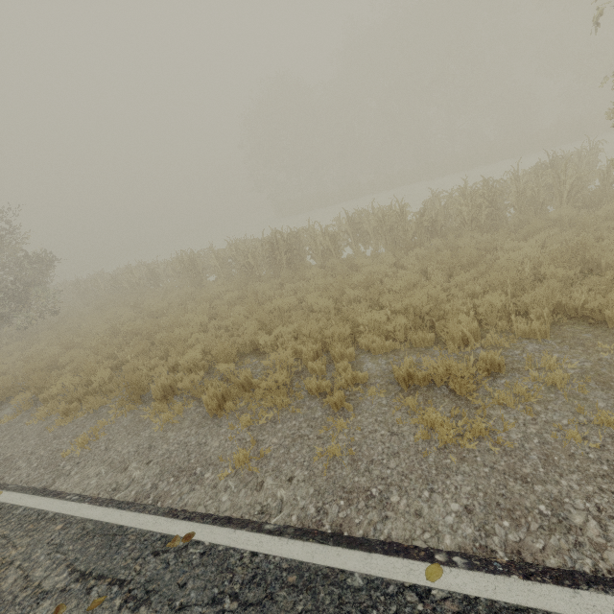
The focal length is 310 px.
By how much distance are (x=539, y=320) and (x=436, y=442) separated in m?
2.87

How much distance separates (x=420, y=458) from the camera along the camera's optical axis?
11.6 feet

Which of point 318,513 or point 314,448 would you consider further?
point 314,448

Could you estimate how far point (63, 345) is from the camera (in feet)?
37.6

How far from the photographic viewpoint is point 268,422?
4.84 m

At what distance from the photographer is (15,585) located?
3.33 m

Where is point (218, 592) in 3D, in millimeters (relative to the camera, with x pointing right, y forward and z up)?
(-786, 2721, -2529)

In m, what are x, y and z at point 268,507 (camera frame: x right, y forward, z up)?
(-0.44, 3.50, -2.28)

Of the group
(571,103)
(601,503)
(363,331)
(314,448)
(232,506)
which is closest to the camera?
(601,503)

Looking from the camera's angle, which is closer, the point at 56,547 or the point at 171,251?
the point at 56,547

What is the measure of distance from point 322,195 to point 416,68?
49.5 feet

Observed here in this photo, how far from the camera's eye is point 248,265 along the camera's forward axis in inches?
521

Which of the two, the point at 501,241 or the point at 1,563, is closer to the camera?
the point at 1,563

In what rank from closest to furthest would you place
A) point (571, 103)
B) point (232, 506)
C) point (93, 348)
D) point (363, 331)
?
point (232, 506), point (363, 331), point (93, 348), point (571, 103)

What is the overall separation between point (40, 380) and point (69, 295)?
1977cm

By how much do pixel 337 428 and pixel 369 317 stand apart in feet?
9.23

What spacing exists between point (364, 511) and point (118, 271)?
89.9 ft

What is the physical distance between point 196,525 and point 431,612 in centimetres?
245

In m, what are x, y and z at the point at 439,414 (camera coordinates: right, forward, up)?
(1.64, 3.79, -1.33)

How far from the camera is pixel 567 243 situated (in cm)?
742

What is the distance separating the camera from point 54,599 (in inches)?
121

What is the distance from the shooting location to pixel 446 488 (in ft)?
10.3

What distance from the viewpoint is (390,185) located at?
3284 cm
